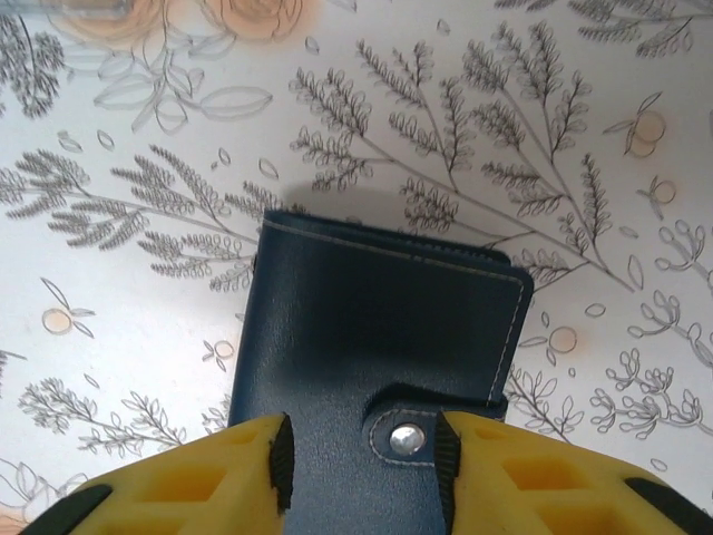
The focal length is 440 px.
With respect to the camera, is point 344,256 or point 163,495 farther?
point 344,256

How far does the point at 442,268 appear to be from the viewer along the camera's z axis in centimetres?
11.3

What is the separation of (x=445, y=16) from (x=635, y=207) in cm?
8.1

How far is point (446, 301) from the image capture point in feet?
0.38

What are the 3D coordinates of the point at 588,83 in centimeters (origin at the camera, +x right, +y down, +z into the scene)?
(6.7, -5.4, 12.6)

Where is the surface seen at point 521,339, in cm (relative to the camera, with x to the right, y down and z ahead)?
(5.2, 2.3, 13.9)

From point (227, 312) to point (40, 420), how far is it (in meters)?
0.07

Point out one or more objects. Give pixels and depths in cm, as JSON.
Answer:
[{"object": "card holder", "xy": [379, 323], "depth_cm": 11.5}]

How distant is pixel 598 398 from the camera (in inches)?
5.65

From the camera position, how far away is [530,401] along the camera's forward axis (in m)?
0.14

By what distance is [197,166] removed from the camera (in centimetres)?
12.7

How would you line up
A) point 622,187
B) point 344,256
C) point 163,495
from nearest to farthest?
point 163,495
point 344,256
point 622,187

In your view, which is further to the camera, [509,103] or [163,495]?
[509,103]

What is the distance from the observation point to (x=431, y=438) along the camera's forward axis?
118mm

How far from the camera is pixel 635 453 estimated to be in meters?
0.15

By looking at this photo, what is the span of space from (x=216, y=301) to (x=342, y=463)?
6.1 cm

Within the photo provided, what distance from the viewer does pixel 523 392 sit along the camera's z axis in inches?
5.60

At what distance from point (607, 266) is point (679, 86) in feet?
0.19
